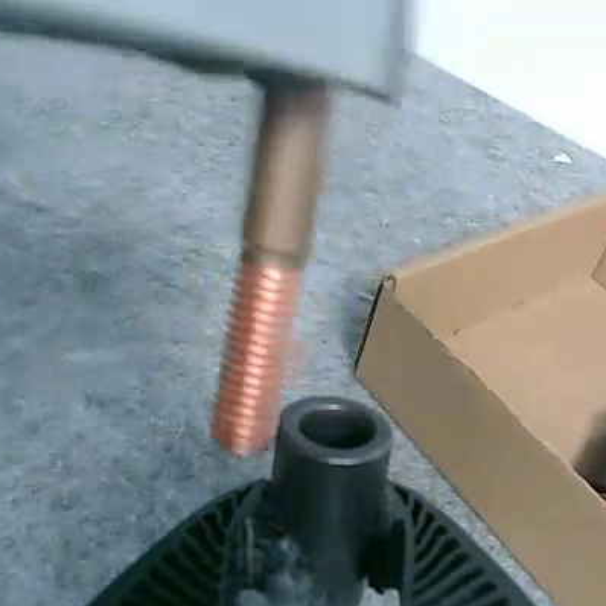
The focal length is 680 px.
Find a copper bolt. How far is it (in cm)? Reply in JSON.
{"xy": [285, 183], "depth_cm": 10.5}
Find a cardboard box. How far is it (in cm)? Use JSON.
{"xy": [512, 341], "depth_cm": 29.5}
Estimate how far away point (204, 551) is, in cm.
10.3
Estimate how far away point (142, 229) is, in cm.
29.2
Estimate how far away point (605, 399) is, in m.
0.28
